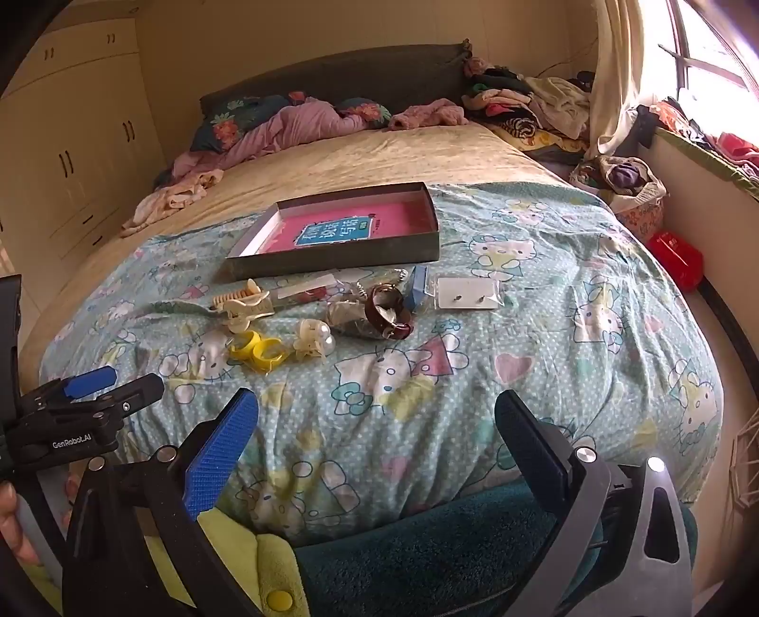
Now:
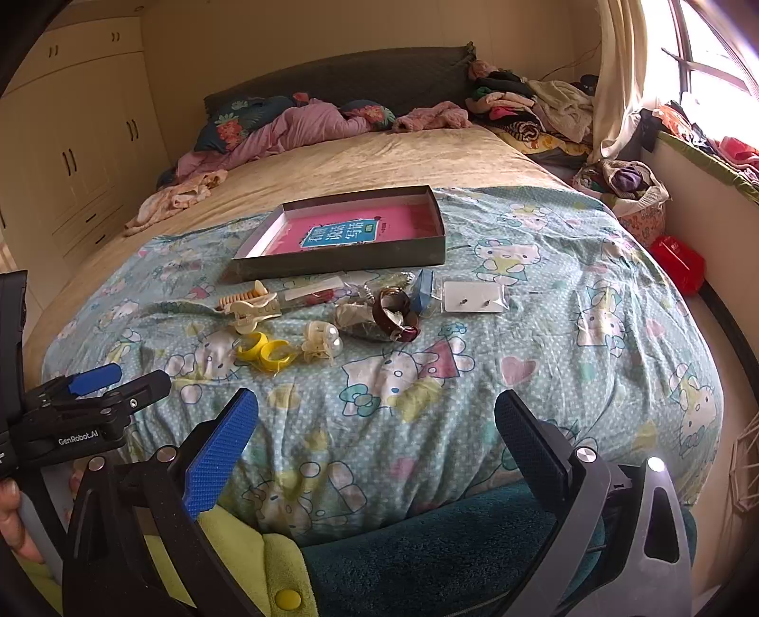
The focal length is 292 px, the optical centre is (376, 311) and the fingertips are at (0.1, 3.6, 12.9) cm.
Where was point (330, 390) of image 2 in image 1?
[322, 389]
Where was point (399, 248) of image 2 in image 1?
[392, 245]
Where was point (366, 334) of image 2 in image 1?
[359, 332]
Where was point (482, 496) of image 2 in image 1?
[476, 496]
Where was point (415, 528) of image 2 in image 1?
[408, 529]
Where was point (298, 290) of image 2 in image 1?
[291, 288]
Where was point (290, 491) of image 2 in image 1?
[282, 491]
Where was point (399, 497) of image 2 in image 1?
[392, 497]
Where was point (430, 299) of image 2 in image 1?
[424, 295]
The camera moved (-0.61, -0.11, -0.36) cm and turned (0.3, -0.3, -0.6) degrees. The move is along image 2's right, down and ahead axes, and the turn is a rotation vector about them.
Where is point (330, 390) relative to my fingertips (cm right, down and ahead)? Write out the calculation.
Same point in image 1: (322, 389)
Lens distortion: small
Without the rotation = (322, 389) rotated by (-0.3, 0.3, 0.6) degrees = (323, 390)
Shift in x = 323 - 330 = -7 px, too small to triangulate
Depth: about 25.5 cm
Right of the camera: about -4.2 cm
Down from the camera: about 7.2 cm
Offset = (right, down, depth) - fingertips = (-4.2, 7.2, 25.5) - (0.1, 3.6, 12.9) = (-4.3, 3.6, 12.6) cm
Would the fingertips close on that exact spot? no
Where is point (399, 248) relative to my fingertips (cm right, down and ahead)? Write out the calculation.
Same point in image 1: (392, 245)
Lens distortion: small
Without the rotation = (392, 245) rotated by (-0.3, 0.3, 0.6) degrees = (394, 247)
Shift in x = 394 - 399 = -5 px, too small to triangulate
Depth: about 35.8 cm
Right of the camera: about 2.8 cm
Down from the camera: about -7.9 cm
Offset = (right, down, depth) - fingertips = (2.8, -7.9, 35.8) - (0.1, 3.6, 12.9) = (2.7, -11.5, 22.9) cm
Would the fingertips close on that exact spot? no
